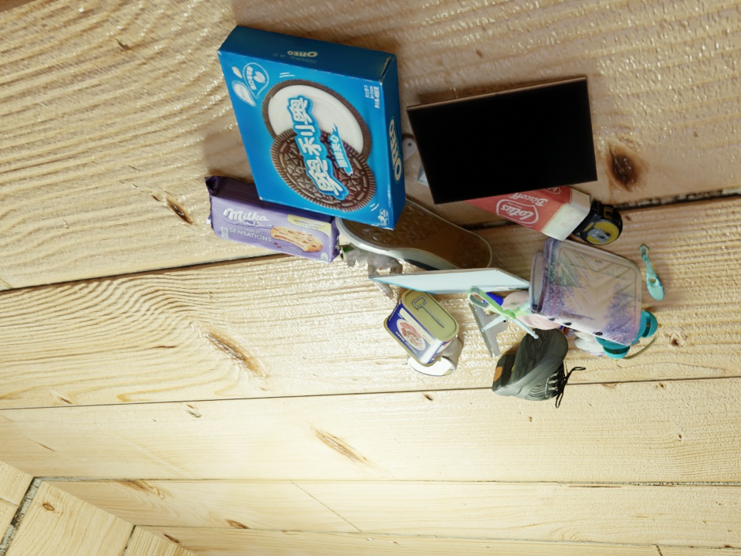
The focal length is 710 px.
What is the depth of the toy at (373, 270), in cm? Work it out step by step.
Opposite edges: (341, 250), (393, 292)
True size ≈ 10.1 cm
Size in the image = √((393 - 341)² + (292 - 250)²) = 67 px
Depth = focal length × true size / size in the image = 710 × 10.1 / 67 = 107.0 cm
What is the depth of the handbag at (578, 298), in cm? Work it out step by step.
Opposite edges: (530, 272), (641, 307)
True size ≈ 16.8 cm
Size in the image = √((641 - 530)² + (307 - 272)²) = 116 px
Depth = focal length × true size / size in the image = 710 × 16.8 / 116 = 102.8 cm
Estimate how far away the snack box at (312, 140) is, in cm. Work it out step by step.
Opposite edges: (235, 27), (392, 228)
True size ≈ 31.0 cm
Size in the image = √((392 - 235)² + (228 - 27)²) = 255 px
Depth = focal length × true size / size in the image = 710 × 31.0 / 255 = 86.3 cm
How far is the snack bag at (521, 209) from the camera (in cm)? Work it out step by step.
Opposite edges: (464, 200), (563, 240)
True size ≈ 14.1 cm
Size in the image = √((563 - 464)² + (240 - 200)²) = 107 px
Depth = focal length × true size / size in the image = 710 × 14.1 / 107 = 93.6 cm
